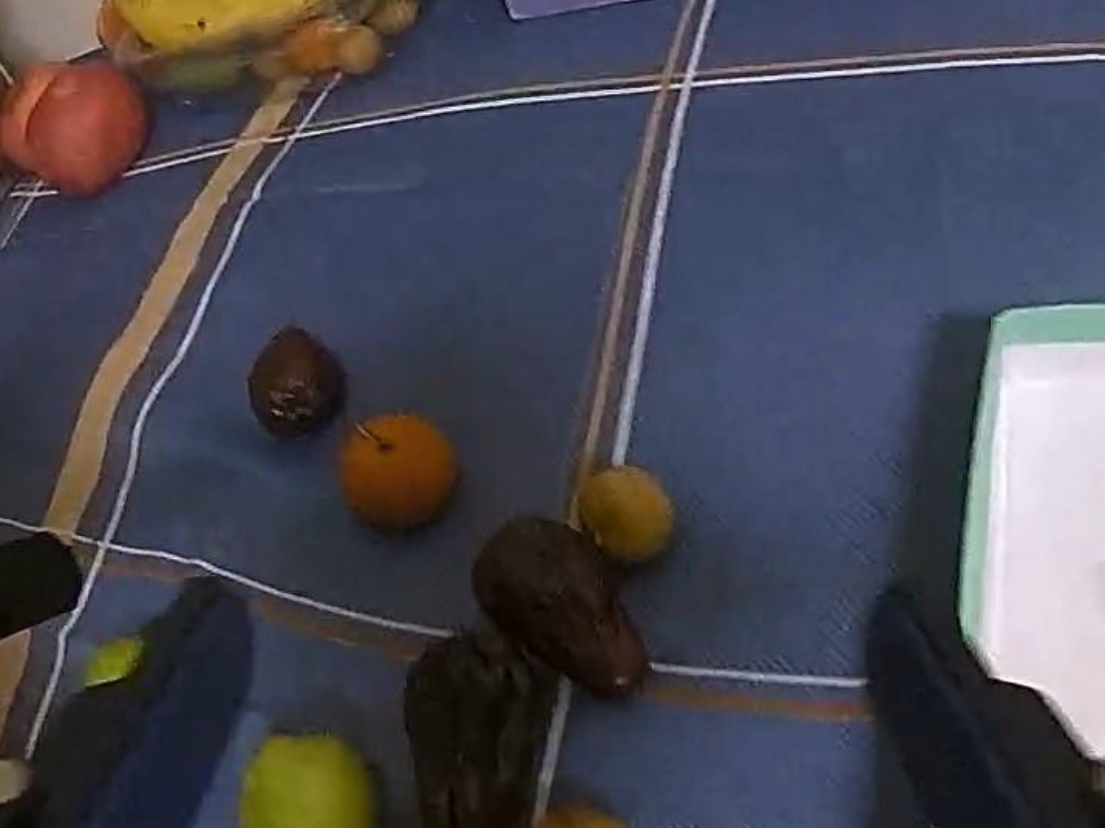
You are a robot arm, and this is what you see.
To fit around the dark round fruit at pixel (292, 383), the fingers should spread 3.4 cm.
The estimated distance from the small brownish-green round fruit at pixel (618, 502) to the dark round fruit at pixel (292, 383) is 12.9 cm.
Depth-wise, of the small brownish-green round fruit at pixel (618, 502) and the dark round fruit at pixel (292, 383), the nearer is the small brownish-green round fruit.
